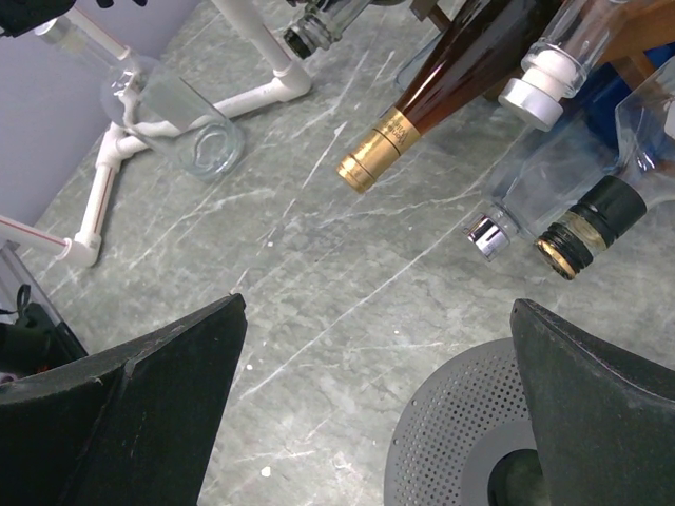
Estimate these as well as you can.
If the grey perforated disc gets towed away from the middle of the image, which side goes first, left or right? right
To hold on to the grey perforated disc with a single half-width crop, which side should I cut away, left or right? left
